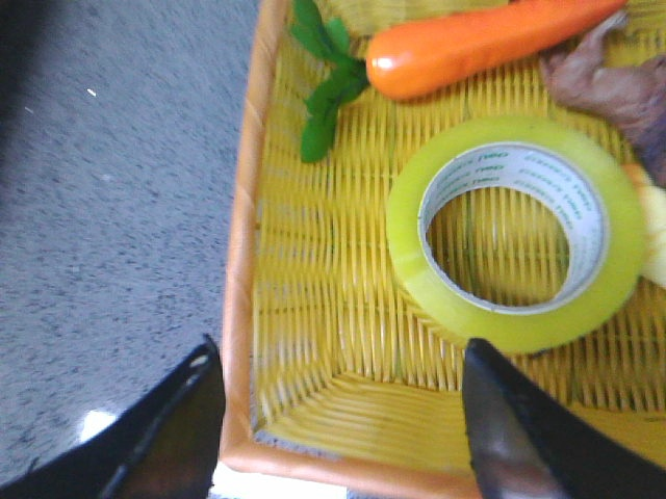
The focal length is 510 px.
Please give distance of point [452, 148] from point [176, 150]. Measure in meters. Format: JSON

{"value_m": 0.188}

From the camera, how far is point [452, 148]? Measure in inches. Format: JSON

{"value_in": 9.8}

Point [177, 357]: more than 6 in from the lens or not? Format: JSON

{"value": true}

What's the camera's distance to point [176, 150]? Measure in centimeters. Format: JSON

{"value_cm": 34.1}

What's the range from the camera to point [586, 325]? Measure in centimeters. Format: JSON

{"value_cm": 21.3}

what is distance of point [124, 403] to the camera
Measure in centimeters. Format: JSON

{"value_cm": 29.3}

